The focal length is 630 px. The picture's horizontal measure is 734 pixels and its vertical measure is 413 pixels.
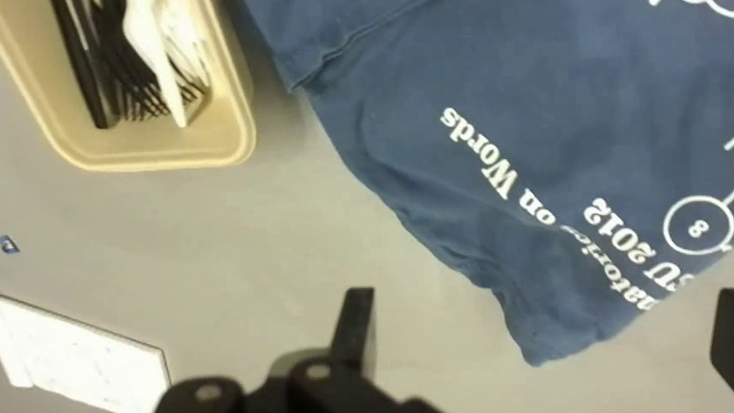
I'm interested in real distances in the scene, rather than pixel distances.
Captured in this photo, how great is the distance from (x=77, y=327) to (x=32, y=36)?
328mm

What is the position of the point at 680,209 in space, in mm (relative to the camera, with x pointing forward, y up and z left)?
(260, -1, -135)

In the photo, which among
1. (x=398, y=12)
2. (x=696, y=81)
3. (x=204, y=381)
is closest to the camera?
(x=204, y=381)

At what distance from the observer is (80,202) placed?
0.526 meters

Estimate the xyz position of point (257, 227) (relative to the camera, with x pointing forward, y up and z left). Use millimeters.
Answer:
(465, -15, 79)

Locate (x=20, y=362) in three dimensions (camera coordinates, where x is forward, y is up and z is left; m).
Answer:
(0.731, -0.176, 0.384)

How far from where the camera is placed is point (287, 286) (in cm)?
48.9

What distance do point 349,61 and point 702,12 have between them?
0.155 metres

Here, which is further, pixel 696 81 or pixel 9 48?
pixel 9 48

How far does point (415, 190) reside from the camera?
1.086 ft

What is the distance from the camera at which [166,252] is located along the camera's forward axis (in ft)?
1.717

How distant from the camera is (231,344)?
1.849 feet

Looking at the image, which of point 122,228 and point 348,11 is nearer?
point 348,11

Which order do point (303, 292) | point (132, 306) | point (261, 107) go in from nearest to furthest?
point (261, 107)
point (303, 292)
point (132, 306)

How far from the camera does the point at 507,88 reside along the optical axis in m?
0.286

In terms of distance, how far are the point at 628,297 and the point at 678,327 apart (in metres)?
0.109

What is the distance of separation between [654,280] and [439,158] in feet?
0.386

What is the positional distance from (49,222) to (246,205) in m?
0.209

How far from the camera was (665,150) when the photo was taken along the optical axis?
25.7 centimetres

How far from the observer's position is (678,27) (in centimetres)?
24.4

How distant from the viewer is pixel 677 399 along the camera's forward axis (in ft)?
1.344

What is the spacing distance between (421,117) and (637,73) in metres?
0.102
